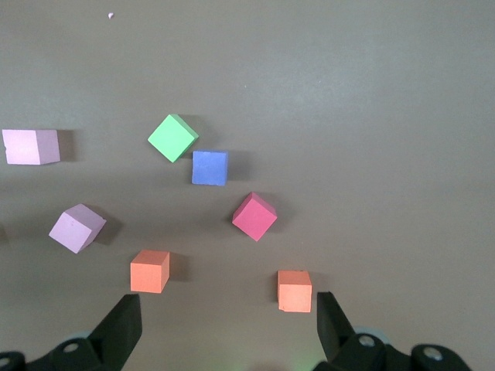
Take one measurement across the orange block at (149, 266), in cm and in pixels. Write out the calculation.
Real size ≈ 8.3 cm
Opposite edges: (149, 292), (150, 250)
Apparent size = √((150 − 149)² + (292 − 250)²) = 42 px
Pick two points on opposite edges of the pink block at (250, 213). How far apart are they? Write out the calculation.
Real size ≈ 6.4 cm
Opposite edges: (240, 205), (268, 227)
Apparent size = √((268 − 240)² + (227 − 205)²) = 36 px
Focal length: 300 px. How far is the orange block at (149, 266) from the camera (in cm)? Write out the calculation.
Depth = focal length × real size / apparent size = 300 × 8.3 / 42 = 59.3 cm
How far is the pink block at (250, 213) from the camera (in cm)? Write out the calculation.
Depth = focal length × real size / apparent size = 300 × 6.4 / 36 = 53.3 cm
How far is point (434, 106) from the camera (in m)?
0.547
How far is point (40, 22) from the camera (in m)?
0.538
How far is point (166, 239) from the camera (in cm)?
61.9
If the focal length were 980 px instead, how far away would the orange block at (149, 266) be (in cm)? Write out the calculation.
Depth = focal length × real size / apparent size = 980 × 8.3 / 42 = 193.7 cm
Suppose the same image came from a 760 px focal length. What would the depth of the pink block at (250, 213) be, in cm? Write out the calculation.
Depth = focal length × real size / apparent size = 760 × 6.4 / 36 = 135.1 cm
